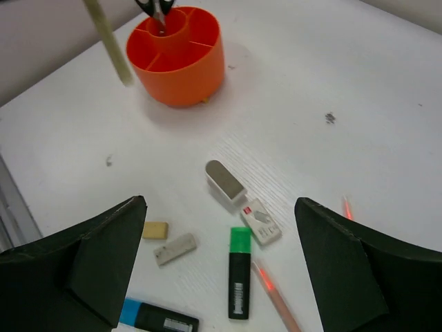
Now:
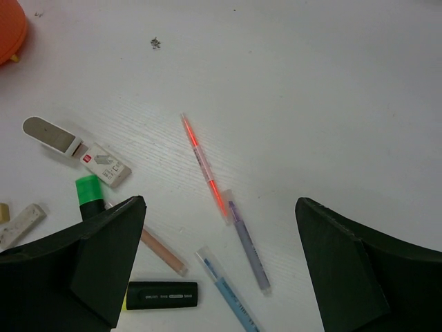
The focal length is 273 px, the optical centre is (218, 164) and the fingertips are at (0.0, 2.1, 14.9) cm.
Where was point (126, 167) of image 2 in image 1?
[280, 231]
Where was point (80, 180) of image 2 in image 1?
[235, 229]
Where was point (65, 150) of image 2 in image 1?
[232, 197]
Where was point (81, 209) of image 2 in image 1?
[230, 256]
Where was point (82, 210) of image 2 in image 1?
[230, 257]
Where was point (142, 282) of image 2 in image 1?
out of view
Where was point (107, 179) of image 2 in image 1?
[261, 237]
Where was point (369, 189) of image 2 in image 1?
out of view
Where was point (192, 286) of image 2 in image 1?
out of view
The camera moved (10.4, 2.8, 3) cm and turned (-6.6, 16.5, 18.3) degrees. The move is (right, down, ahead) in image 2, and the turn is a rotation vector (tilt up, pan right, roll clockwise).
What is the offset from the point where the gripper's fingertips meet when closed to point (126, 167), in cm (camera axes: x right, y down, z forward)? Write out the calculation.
Match in image 1: (280, 231)
Lens distortion: small
With the camera's turn undone = (280, 231) rotated by (6.6, -16.5, -18.3) degrees = (213, 188)
Parallax in x = 213 - 126 = 87 px
Pixels from centre = 213 - 218 = -5 px
Depth = (focal length * move right - pixels from centre * move ahead) / parallax = (273 * 10.4 - (-5) * 3) / 87 = (2839.2 - (-15)) / 87 = 2854.2 / 87 = 32.8 cm
Right of the camera = (x - centre x) * depth / focal length = (126 - 218) * 32.8 / 273 = -11.1 cm
Down from the camera = (y - centre y) * depth / focal length = (167 - 164) * 32.8 / 273 = 0.4 cm
Offset = (right, down, depth) - fingertips = (-11.1, 0.4, 32.8) - (0.0, 2.1, 14.9) = (-11.1, -1.7, 17.9) cm
If I closed now, would that point be between the fingertips? no
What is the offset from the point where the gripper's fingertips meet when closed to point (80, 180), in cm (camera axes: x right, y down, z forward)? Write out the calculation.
Match in image 1: (235, 229)
Lens distortion: small
With the camera's turn undone = (235, 229) rotated by (6.6, -16.5, -18.3) degrees = (172, 201)
Parallax in x = 172 - 80 = 92 px
Pixels from centre = 172 - 218 = -46 px
Depth = (focal length * move right - pixels from centre * move ahead) / parallax = (273 * 10.4 - (-46) * 3) / 92 = (2839.2 - (-138)) / 92 = 2977.2 / 92 = 32.4 cm
Right of the camera = (x - centre x) * depth / focal length = (80 - 218) * 32.4 / 273 = -16.4 cm
Down from the camera = (y - centre y) * depth / focal length = (180 - 164) * 32.4 / 273 = 1.9 cm
Offset = (right, down, depth) - fingertips = (-16.4, 1.9, 32.4) - (0.0, 2.1, 14.9) = (-16.4, -0.2, 17.5) cm
If I closed now, would that point be between the fingertips? no
